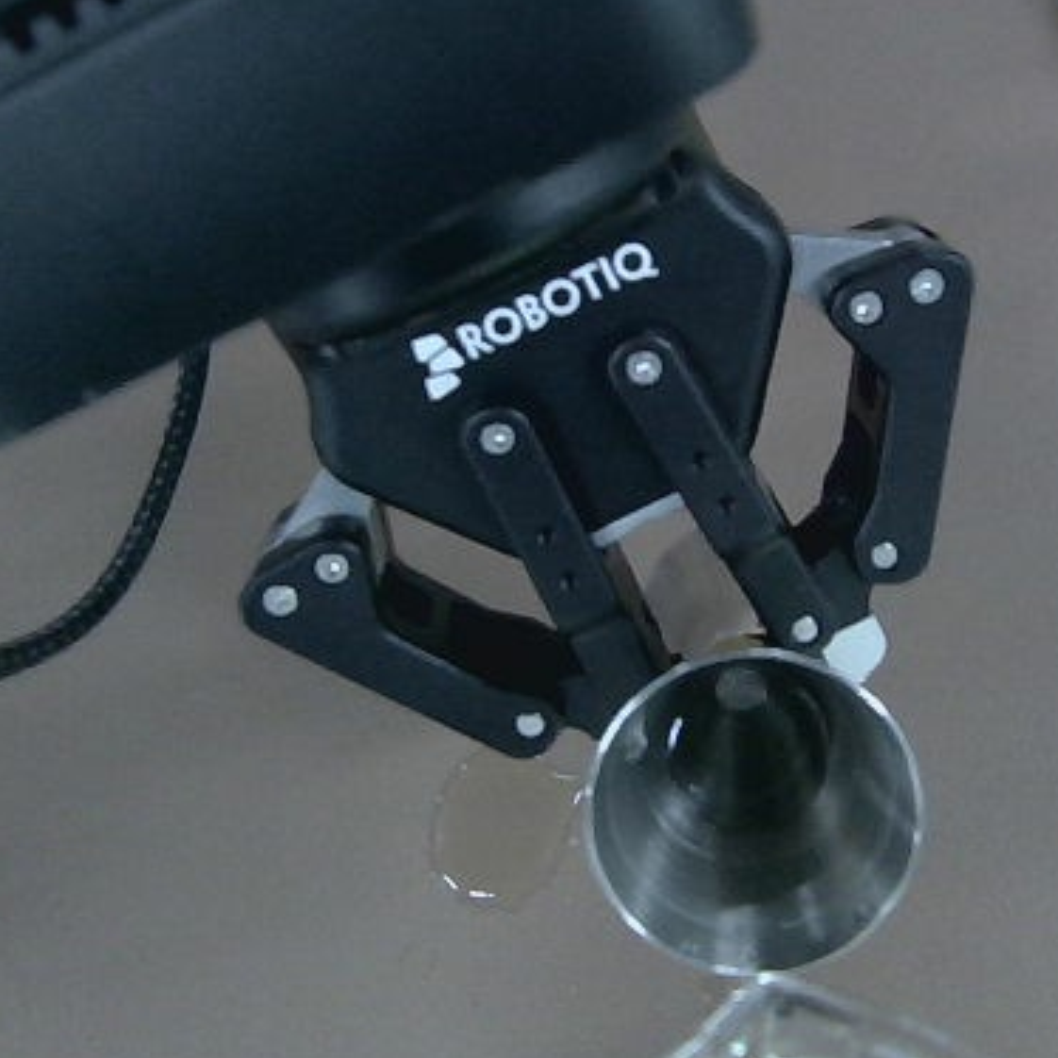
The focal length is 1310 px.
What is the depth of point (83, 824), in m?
0.38
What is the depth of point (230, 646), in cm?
39.1
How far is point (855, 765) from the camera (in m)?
0.20
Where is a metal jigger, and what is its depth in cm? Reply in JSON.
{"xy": [753, 793], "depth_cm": 21.6}
